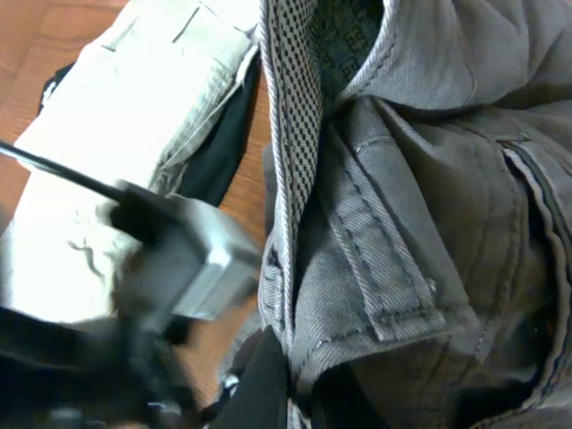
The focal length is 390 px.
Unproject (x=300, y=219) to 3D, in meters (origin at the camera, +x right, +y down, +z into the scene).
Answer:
(0.004, 0.001, 0.090)

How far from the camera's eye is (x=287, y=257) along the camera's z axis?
0.279 ft

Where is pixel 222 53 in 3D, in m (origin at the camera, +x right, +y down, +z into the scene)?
(-0.063, -0.160, 0.383)

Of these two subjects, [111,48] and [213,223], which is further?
[111,48]

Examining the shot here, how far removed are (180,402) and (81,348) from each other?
5.0cm

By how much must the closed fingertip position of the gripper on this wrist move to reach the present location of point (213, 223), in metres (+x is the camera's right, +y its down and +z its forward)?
(-0.034, -0.030, 0.079)

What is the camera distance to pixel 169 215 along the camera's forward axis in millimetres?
173

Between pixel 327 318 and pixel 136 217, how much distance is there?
132mm

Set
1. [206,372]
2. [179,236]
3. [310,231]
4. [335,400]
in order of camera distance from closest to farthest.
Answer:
[335,400] < [310,231] < [179,236] < [206,372]

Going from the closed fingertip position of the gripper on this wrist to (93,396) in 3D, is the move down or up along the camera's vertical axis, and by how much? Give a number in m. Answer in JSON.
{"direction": "down", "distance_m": 0.045}

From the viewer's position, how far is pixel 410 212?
0.084 meters

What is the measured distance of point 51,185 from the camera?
1.627 feet

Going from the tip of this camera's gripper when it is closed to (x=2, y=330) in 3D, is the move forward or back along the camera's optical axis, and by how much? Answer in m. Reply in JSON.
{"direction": "forward", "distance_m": 0.045}

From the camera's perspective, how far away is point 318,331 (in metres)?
0.074

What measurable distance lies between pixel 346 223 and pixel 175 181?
0.325 meters

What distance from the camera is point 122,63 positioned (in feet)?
1.574

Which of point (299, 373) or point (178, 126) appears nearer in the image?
point (299, 373)

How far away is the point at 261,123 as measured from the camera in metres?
0.376

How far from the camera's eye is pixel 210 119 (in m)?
0.379

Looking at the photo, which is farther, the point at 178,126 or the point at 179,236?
the point at 178,126

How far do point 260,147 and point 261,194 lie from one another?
1.92 inches

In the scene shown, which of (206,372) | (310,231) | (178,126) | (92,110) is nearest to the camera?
(310,231)

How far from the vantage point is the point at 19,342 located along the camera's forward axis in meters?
0.147

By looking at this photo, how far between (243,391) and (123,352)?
142mm

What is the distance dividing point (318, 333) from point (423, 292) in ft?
0.075

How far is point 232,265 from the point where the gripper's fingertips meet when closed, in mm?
81

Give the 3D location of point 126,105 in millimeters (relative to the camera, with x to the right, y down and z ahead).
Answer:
(-185, -127, 454)
